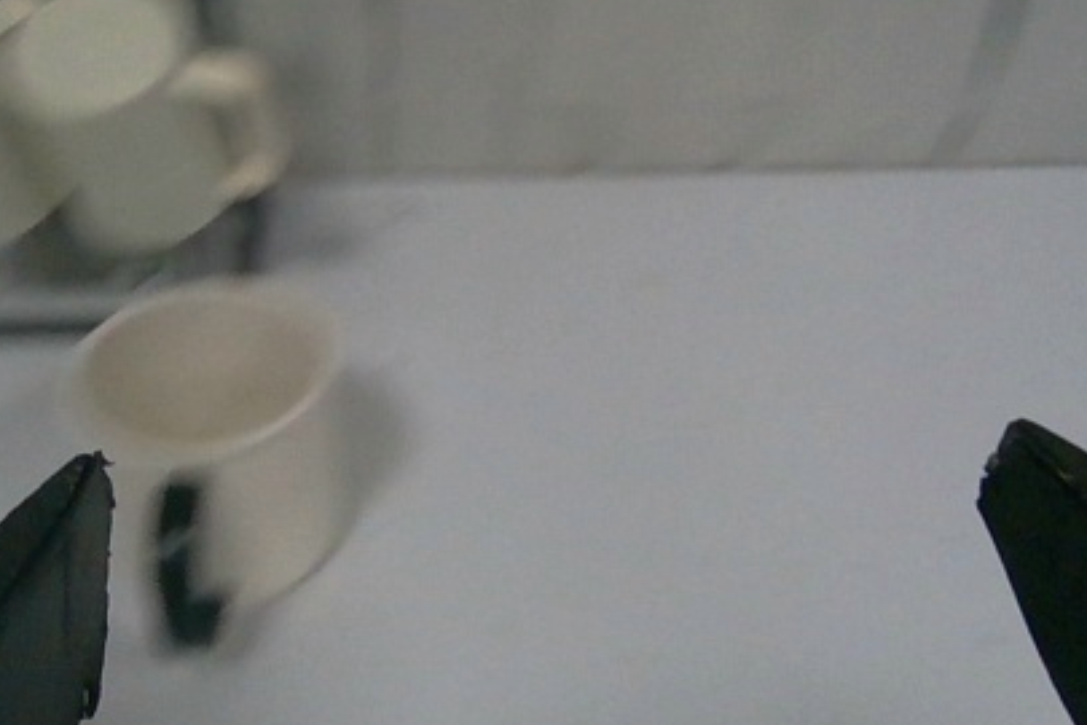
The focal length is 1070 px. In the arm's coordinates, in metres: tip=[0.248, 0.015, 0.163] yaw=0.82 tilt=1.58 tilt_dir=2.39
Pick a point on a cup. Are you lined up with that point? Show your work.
Cup: at (205, 388)
Spot straight below the gripper: below the image
Error right in the image ≈ -0.102 m
Error up in the image ≈ 0.278 m
Image right, in the arm's axes = (cos(yaw), sin(yaw)) = (cos(0.82), sin(0.82)) = (0.682, 0.731)
Image up, in the arm's axes = (-sin(yaw), cos(yaw)) = (-0.731, 0.682)
Move = error right * image right + error up * image up = -0.102 * (0.682, 0.731) + 0.278 * (-0.731, 0.682) = (-0.273, 0.115) m
Target = tip + move = (0.248, 0.015) + (-0.273, 0.115) = (-0.025, 0.130) m
Distance to move = sqrt((-0.273)^2 + 0.115^2) = 0.296 m
Lined up (within 0.02 m)? 0.296 >= 0.02, so no
